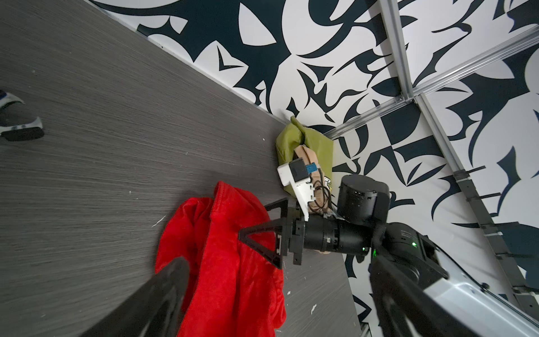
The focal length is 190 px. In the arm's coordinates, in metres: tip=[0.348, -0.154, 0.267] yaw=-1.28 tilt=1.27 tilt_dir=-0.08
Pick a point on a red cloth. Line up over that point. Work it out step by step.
Red cloth: pixel (234, 297)
Where the gripper would land: (113, 295)
Offset right in the picture ≈ 0.132 m
Offset up in the picture ≈ -0.002 m
Picture right, in the arm's axes = (cos(yaw), sin(yaw)) = (cos(-1.28), sin(-1.28)) = (0.287, -0.958)
Picture up, in the arm's axes = (-sin(yaw), cos(yaw)) = (0.958, 0.287)
Move = offset right * picture right + offset up * picture up = 0.132 * (0.287, -0.958) + (-0.002) * (0.958, 0.287) = (0.036, -0.127) m
Goal = tip + move = (0.348, -0.154) + (0.036, -0.127) = (0.384, -0.281) m
Distance to move = sqrt(0.036^2 + (-0.127)^2) = 0.132 m
Lined up to begin with (within 0.02 m)? 0.132 >= 0.02, so no
